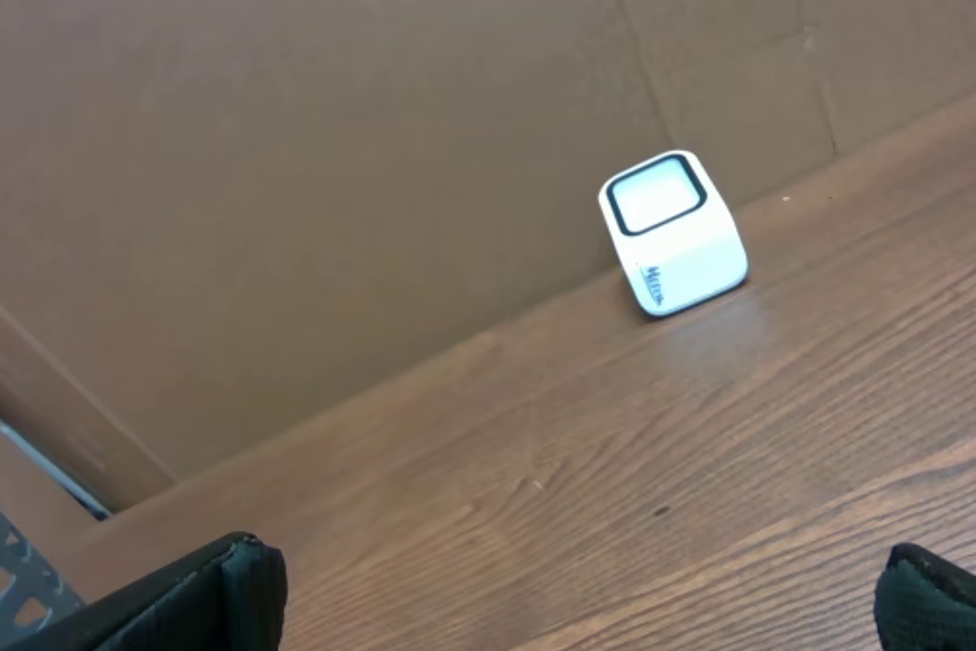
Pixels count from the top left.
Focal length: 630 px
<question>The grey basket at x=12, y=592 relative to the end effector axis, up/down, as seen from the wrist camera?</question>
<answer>Nudge it 14 centimetres down.</answer>
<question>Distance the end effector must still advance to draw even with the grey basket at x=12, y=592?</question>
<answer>About 12 centimetres along the axis.</answer>
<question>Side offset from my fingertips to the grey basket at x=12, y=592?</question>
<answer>Just about 24 centimetres to the left.</answer>
